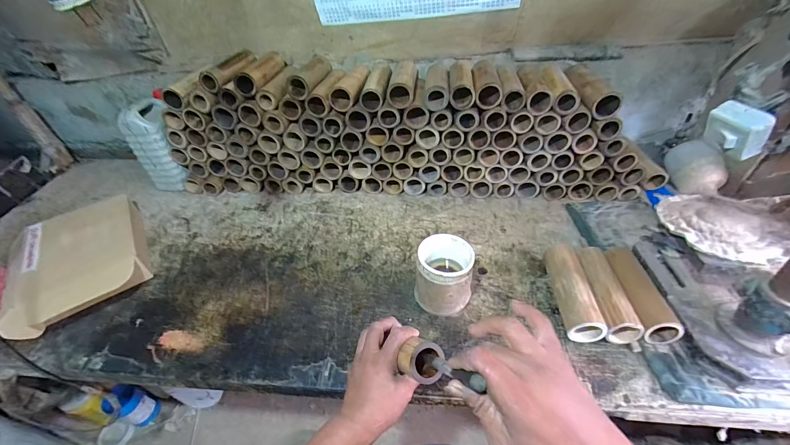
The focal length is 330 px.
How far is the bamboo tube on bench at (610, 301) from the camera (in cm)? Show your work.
Edges: (594, 247), (628, 344)
Real size: about 18.4 cm
Apparent size = sqrt((628 - 594)^2 + (344 - 247)^2) = 103 px
Depth = focal length * real size / apparent size = 330 * 18.4 / 103 = 59.0 cm
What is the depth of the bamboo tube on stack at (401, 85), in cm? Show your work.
Edges: (406, 60), (398, 109)
Real size: about 11.6 cm
Apparent size = sqrt((406 - 398)^2 + (109 - 60)^2) = 50 px
Depth = focal length * real size / apparent size = 330 * 11.6 / 50 = 76.6 cm
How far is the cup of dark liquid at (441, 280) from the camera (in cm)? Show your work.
Edges: (445, 233), (445, 316)
Real size: about 15.3 cm
Apparent size = 316 - 233 = 83 px
Depth = focal length * real size / apparent size = 330 * 15.3 / 83 = 60.8 cm
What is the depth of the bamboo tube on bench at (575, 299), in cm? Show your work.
Edges: (552, 246), (593, 342)
Real size: about 19.0 cm
Apparent size = sqrt((593 - 552)^2 + (342 - 246)^2) = 104 px
Depth = focal length * real size / apparent size = 330 * 19.0 / 104 = 60.3 cm
